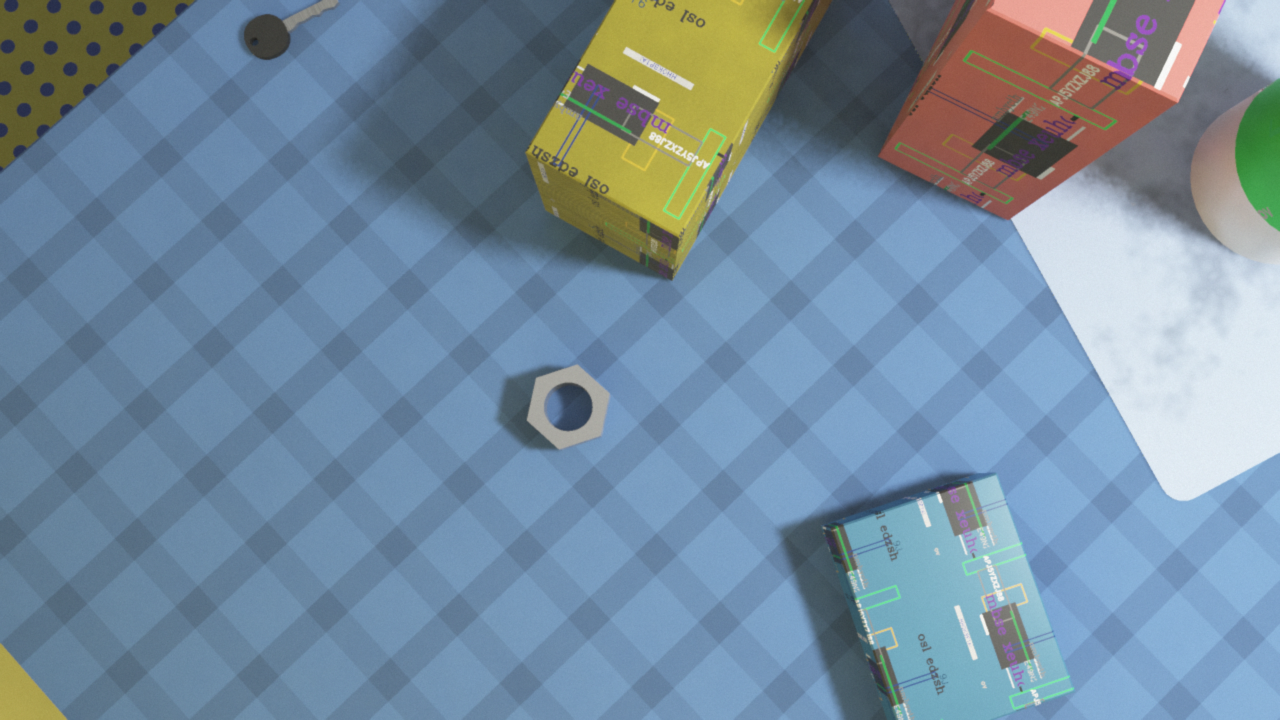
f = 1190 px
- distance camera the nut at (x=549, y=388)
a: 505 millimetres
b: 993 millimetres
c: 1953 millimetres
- a
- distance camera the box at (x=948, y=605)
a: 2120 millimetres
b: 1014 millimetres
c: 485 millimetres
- c
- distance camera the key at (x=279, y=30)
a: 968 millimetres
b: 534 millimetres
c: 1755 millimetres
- b
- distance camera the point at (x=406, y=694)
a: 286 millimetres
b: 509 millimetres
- b
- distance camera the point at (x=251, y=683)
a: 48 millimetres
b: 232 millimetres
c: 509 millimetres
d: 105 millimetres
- c
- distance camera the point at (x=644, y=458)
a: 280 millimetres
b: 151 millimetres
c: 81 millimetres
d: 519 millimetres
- d
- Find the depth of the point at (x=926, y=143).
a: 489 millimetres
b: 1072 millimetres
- a
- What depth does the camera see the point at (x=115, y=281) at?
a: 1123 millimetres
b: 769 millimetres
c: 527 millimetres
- c
